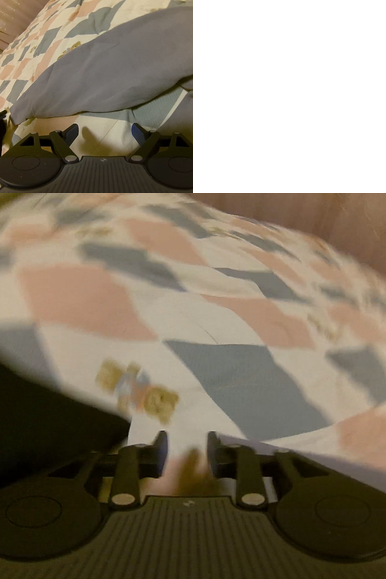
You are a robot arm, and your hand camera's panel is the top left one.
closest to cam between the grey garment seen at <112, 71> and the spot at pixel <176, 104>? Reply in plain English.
Of the grey garment seen at <112, 71> and the spot at pixel <176, 104>, the one in front from the camera's view is the spot at pixel <176, 104>.
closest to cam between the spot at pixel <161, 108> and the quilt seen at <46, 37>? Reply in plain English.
Of the spot at pixel <161, 108> and the quilt seen at <46, 37>, the one in front from the camera's view is the spot at pixel <161, 108>.
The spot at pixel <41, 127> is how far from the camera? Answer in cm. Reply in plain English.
Measured from the camera, the spot at pixel <41, 127> is 25.4 centimeters away.
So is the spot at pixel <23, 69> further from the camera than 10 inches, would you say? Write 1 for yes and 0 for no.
1
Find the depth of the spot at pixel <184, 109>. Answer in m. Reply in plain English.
The depth of the spot at pixel <184, 109> is 0.105 meters.
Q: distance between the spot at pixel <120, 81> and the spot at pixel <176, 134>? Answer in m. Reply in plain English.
distance from the spot at pixel <120, 81> to the spot at pixel <176, 134> is roughly 0.112 meters
